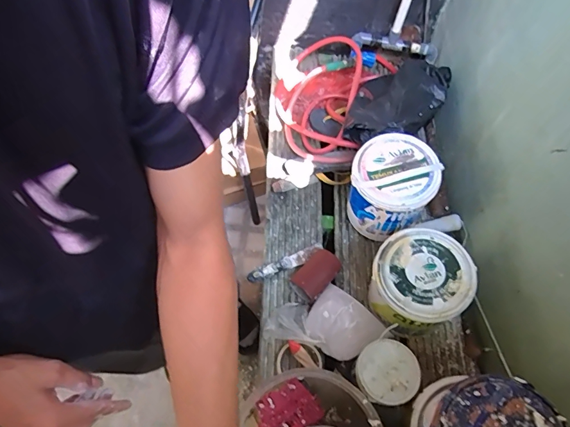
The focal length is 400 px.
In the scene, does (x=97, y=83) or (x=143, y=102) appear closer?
(x=97, y=83)

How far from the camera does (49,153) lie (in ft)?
0.79

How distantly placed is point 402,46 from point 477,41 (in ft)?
0.84

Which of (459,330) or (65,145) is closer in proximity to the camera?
(65,145)

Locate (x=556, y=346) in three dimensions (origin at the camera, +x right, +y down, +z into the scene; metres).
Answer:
(0.422, 0.207, 0.623)

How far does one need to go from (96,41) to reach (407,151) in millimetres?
744

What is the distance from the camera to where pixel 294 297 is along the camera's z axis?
0.92m

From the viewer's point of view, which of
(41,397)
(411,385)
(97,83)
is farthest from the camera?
(411,385)

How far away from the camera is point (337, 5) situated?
110.5 centimetres

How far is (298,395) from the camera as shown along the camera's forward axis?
2.364 feet

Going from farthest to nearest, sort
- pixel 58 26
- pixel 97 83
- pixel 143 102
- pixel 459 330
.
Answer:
pixel 459 330
pixel 143 102
pixel 97 83
pixel 58 26

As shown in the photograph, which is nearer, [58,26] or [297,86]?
[58,26]

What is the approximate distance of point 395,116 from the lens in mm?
913

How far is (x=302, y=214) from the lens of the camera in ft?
3.34

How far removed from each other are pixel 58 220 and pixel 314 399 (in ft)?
1.92

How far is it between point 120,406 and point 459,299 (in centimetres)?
56.4

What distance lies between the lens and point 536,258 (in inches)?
26.90

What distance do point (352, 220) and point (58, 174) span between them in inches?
31.50

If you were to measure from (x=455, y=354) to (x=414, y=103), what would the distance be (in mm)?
563

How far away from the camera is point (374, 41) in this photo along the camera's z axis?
1.10 m

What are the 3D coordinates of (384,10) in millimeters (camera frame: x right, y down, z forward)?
(270, -552, 1090)

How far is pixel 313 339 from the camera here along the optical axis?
81.9cm

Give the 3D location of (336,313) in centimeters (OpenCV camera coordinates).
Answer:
(10.4, 20.2, 80.5)
